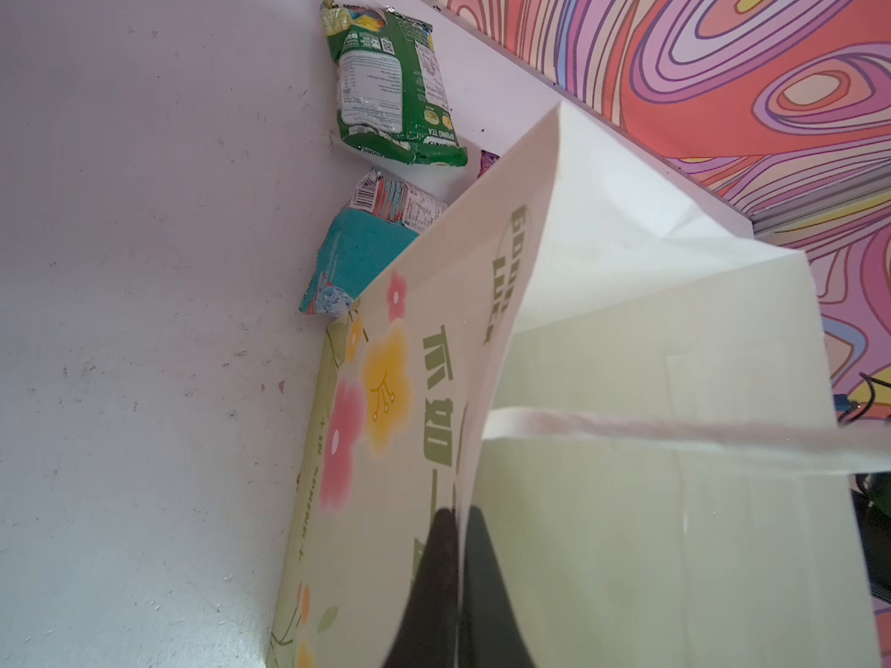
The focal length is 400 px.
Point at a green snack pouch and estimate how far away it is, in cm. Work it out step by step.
Position in the image: (396, 122)
Endpoints: (382, 9), (406, 162)
Apparent size = sqrt((406 - 382)^2 + (162 - 9)^2) = 155 px
Physical size: about 13.4 cm
Distance from the camera = focal length * physical size / apparent size = 400 * 13.4 / 155 = 34.6 cm
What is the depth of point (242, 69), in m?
0.326
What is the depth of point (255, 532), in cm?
26.4
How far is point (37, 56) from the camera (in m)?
0.258
